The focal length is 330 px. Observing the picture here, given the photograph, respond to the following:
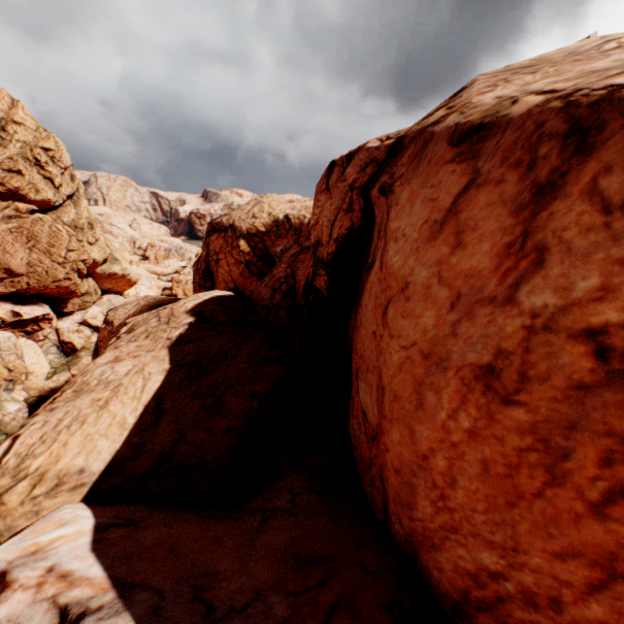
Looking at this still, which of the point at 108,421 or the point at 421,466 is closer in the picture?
the point at 421,466

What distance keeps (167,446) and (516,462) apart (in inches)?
368

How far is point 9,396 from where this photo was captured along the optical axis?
1403 inches

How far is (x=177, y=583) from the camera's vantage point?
17.8 ft

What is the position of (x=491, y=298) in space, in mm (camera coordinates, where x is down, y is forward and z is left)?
(-183, 4397, -2405)

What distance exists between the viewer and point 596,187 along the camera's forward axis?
3.31m

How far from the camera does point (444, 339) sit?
5.21m

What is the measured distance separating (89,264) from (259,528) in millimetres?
48514

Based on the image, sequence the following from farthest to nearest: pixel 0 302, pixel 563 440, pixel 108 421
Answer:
pixel 0 302, pixel 108 421, pixel 563 440

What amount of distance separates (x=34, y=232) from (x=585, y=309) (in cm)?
4957

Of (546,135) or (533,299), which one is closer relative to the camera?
(533,299)

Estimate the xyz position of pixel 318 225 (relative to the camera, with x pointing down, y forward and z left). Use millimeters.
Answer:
(-3478, 13201, -256)

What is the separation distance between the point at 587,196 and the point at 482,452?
3.27 m

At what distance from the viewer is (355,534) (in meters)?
7.08

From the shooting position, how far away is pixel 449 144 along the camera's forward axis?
6520 mm

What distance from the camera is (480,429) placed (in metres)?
4.37

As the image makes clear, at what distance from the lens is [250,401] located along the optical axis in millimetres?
11056

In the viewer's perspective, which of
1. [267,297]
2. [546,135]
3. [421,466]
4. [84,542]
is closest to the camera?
[546,135]

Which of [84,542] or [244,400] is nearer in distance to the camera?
[84,542]

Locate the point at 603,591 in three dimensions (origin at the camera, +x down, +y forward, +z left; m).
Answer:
(3.08, 3.62, -3.22)

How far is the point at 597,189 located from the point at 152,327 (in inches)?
641

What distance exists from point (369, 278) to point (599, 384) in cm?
702

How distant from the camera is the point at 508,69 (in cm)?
929
